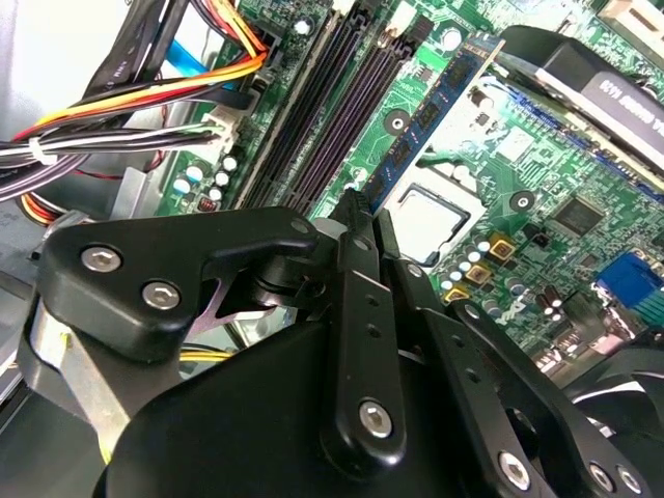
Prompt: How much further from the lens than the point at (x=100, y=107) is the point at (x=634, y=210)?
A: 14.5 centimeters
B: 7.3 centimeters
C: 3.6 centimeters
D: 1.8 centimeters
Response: B

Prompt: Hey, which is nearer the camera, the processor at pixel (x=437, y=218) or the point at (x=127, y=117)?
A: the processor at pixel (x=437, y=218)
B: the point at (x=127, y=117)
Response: B

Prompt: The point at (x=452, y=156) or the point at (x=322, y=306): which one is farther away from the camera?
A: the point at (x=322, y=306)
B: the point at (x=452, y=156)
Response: B

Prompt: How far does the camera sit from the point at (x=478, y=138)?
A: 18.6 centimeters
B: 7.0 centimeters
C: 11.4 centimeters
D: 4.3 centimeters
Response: A

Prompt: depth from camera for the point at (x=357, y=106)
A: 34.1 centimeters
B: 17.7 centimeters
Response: B

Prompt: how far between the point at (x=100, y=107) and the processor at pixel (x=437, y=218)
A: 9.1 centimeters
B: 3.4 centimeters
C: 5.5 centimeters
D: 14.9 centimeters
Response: D

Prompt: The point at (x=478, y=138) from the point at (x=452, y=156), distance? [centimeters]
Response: 1.3 centimeters

